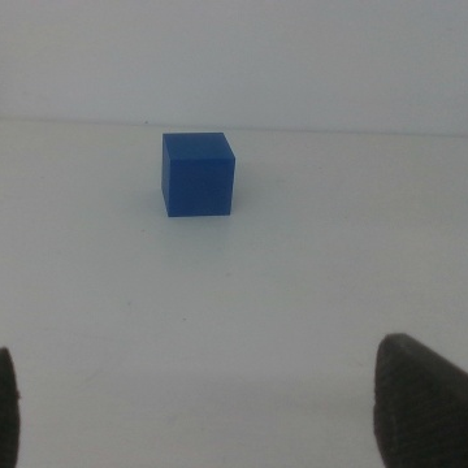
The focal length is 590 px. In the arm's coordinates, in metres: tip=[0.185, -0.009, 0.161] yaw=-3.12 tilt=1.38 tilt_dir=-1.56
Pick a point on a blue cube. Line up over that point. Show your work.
Blue cube: at (198, 156)
Spot straight below the gripper: below the picture
Offset right in the picture ≈ 0.015 m
Offset up in the picture ≈ 0.323 m
Picture right, in the arm's axes = (cos(yaw), sin(yaw)) = (cos(-3.12), sin(-3.12)) = (-1.000, -0.022)
Picture up, in the arm's axes = (-sin(yaw), cos(yaw)) = (0.022, -1.000)
Move = offset right · picture right + offset up · picture up = 0.015 · (-1.000, -0.022) + 0.323 · (0.022, -1.000) = (-0.008, -0.323) m
Target = tip + move = (0.185, -0.009) + (-0.008, -0.323) = (0.177, -0.332) m
Length of the move = √((-0.008)² + (-0.323)²) = 0.323 m
Lined up to begin with (within 0.02 m)? 0.323 ≥ 0.02, so no
